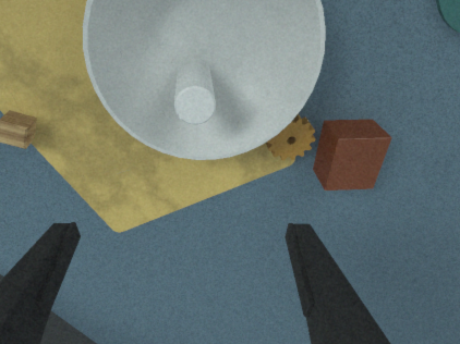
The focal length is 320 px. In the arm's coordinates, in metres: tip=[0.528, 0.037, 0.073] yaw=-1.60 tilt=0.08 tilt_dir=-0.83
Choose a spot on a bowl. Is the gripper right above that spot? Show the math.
Bowl: at (214, 25)
Spot straight below the gripper: (184, 119)
Error right in the picture ≈ 0.023 m
Error up in the picture ≈ 0.046 m
Picture right, in the arm's axes = (cos(yaw), sin(yaw)) = (cos(-1.60), sin(-1.60)) = (-0.029, -1.000)
Picture up, in the arm's axes = (-sin(yaw), cos(yaw)) = (1.000, -0.029)
Move = error right * picture right + error up * picture up = 0.023 * (-0.029, -1.000) + 0.046 * (1.000, -0.029) = (0.045, -0.024) m
Goal = tip + move = (0.528, 0.037) + (0.045, -0.024) = (0.573, 0.013) m
Length of the move = sqrt(0.045^2 + (-0.024)^2) = 0.051 m
Lined up (within 0.02 m)? 0.051 >= 0.02, so no
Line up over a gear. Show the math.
Gear: at (295, 142)
Spot straight below the gripper: (184, 119)
Error right in the picture ≈ 0.101 m
Error up in the picture ≈ -0.054 m
Picture right, in the arm's axes = (cos(yaw), sin(yaw)) = (cos(-1.60), sin(-1.60)) = (-0.029, -1.000)
Picture up, in the arm's axes = (-sin(yaw), cos(yaw)) = (1.000, -0.029)
Move = error right * picture right + error up * picture up = 0.101 * (-0.029, -1.000) + (-0.054) * (1.000, -0.029) = (-0.057, -0.099) m
Goal = tip + move = (0.528, 0.037) + (-0.057, -0.099) = (0.471, -0.062) m
Length of the move = sqrt((-0.057)^2 + (-0.099)^2) = 0.114 m
Lined up to begin with (within 0.02 m)? 0.114 >= 0.02, so no
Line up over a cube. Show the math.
Cube: at (16, 129)
Spot straight below the gripper: (184, 119)
Error right in the picture ≈ -0.137 m
Error up in the picture ≈ -0.030 m
Picture right, in the arm's axes = (cos(yaw), sin(yaw)) = (cos(-1.60), sin(-1.60)) = (-0.029, -1.000)
Picture up, in the arm's axes = (-sin(yaw), cos(yaw)) = (1.000, -0.029)
Move = error right * picture right + error up * picture up = -0.137 * (-0.029, -1.000) + (-0.030) * (1.000, -0.029) = (-0.026, 0.138) m
Goal = tip + move = (0.528, 0.037) + (-0.026, 0.138) = (0.502, 0.175) m
Length of the move = sqrt((-0.026)^2 + 0.138^2) = 0.140 m
Lined up to begin with (within 0.02 m)? 0.140 >= 0.02, so no
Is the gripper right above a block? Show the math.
Block: at (350, 154)
Spot straight below the gripper: (184, 119)
Error right in the picture ≈ 0.143 m
Error up in the picture ≈ -0.054 m
Picture right, in the arm's axes = (cos(yaw), sin(yaw)) = (cos(-1.60), sin(-1.60)) = (-0.029, -1.000)
Picture up, in the arm's axes = (-sin(yaw), cos(yaw)) = (1.000, -0.029)
Move = error right * picture right + error up * picture up = 0.143 * (-0.029, -1.000) + (-0.054) * (1.000, -0.029) = (-0.058, -0.141) m
Goal = tip + move = (0.528, 0.037) + (-0.058, -0.141) = (0.470, -0.104) m
Length of the move = sqrt((-0.058)^2 + (-0.141)^2) = 0.152 m
Lined up (within 0.02 m)? 0.152 >= 0.02, so no
